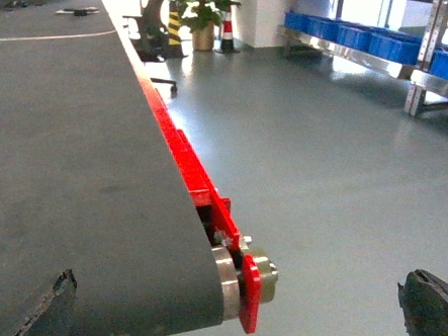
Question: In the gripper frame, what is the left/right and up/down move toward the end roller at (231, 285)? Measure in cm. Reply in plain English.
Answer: Aligning the claw with the end roller at (231, 285) in gripper coordinates takes 2.2 cm right and 23.9 cm down.

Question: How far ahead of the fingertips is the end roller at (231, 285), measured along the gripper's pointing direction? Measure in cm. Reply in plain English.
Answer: The remaining forward travel before the fingers are even with the end roller at (231, 285) is 25.4 cm.

